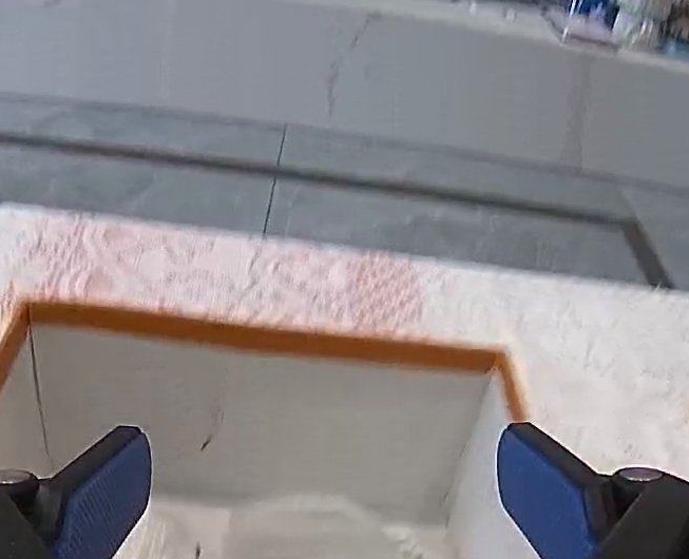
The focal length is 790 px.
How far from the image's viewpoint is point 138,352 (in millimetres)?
337

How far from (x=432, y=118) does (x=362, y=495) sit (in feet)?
4.707

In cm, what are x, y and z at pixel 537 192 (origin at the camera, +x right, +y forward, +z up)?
(41.9, 167.6, 18.7)

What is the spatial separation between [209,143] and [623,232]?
2.925ft

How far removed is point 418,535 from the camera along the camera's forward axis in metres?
0.374

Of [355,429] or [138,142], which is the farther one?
[138,142]

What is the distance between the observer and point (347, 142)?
5.678ft

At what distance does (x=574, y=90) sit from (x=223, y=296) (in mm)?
1361

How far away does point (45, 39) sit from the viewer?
5.343 ft

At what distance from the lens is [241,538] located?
1.172 ft

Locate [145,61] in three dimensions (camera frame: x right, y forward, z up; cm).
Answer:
(-43.9, 166.1, 48.0)

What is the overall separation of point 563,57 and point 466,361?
1460mm

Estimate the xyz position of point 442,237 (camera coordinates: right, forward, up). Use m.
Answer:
(0.182, 1.462, 0.077)

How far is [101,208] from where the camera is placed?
4.547ft

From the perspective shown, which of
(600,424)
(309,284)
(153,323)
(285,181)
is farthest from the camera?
(285,181)

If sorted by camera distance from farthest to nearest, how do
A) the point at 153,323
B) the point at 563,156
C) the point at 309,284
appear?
1. the point at 563,156
2. the point at 309,284
3. the point at 153,323

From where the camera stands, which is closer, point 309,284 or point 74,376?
point 74,376

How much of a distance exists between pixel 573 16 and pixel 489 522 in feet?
5.584

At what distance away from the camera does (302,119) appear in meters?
1.736

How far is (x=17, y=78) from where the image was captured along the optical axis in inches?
66.05

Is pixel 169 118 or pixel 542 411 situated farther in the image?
pixel 169 118

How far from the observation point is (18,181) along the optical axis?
4.642 ft

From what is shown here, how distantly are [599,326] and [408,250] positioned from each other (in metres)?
0.844
